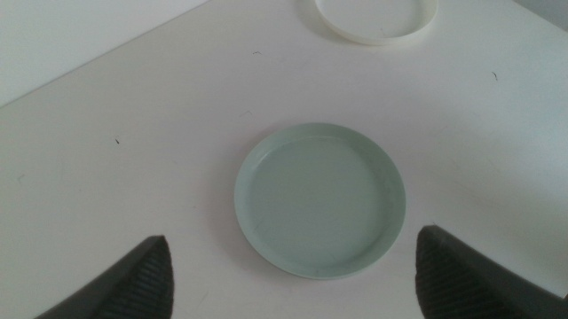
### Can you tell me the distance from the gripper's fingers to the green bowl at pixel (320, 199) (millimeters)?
350 mm

